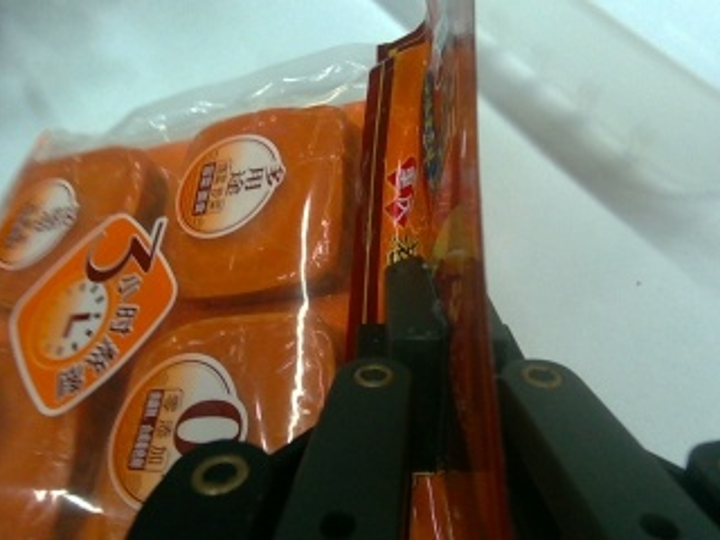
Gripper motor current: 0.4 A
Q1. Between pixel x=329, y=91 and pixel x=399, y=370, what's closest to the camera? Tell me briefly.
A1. That's pixel x=399, y=370.

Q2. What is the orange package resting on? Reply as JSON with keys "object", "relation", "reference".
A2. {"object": "orange package", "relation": "on", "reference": "white surface"}

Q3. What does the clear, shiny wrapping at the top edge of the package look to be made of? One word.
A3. plastic

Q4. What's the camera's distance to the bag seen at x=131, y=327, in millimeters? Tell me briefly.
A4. Its depth is about 163 mm.

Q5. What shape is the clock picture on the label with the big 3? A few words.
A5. round, like a dial

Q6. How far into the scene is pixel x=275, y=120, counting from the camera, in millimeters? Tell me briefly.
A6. Around 179 mm.

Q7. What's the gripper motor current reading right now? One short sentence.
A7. The gripper motor current is 0.4 A.

